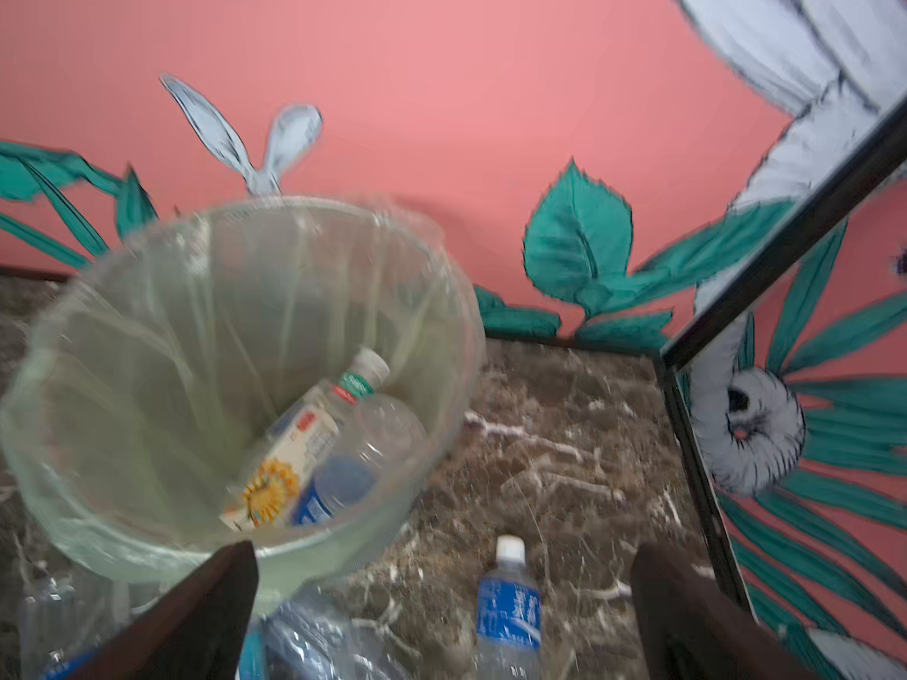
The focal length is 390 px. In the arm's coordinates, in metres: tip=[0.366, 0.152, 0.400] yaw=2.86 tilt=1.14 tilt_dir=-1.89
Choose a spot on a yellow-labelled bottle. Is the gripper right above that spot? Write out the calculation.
Yellow-labelled bottle: pixel (305, 444)
Spot straight below the gripper: (404, 651)
Error right in the picture ≈ -0.102 m
Error up in the picture ≈ 0.140 m
Picture right, in the arm's axes = (cos(yaw), sin(yaw)) = (cos(2.86), sin(2.86)) = (-0.961, 0.278)
Picture up, in the arm's axes = (-sin(yaw), cos(yaw)) = (-0.278, -0.961)
Move = error right × picture right + error up × picture up = -0.102 × (-0.961, 0.278) + 0.140 × (-0.278, -0.961) = (0.059, -0.163) m
Goal = tip + move = (0.366, 0.152) + (0.059, -0.163) = (0.425, -0.011) m
Length of the move = √(0.059² + (-0.163)²) = 0.173 m
Lined up (within 0.02 m)? 0.173 ≥ 0.02, so no
